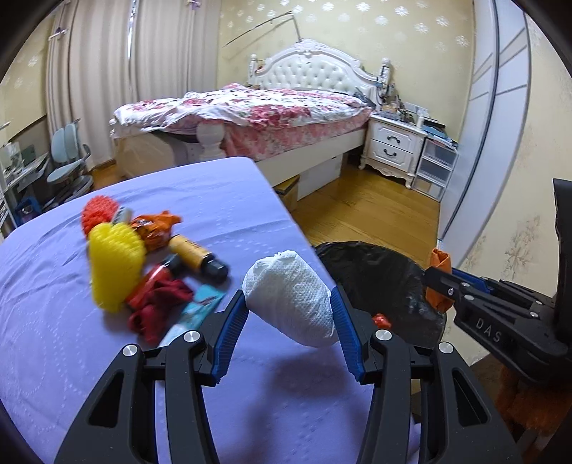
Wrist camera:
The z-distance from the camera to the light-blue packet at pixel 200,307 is 16.4 centimeters.
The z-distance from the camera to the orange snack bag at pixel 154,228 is 19.8 centimeters.
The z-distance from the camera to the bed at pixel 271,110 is 79.7 centimeters.
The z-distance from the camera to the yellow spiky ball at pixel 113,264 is 13.3 centimeters.
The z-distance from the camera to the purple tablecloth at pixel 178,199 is 29.6 centimeters.
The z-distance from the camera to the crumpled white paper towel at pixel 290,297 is 10.5 centimeters.
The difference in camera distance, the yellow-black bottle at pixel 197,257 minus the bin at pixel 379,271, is -24.3 centimeters.
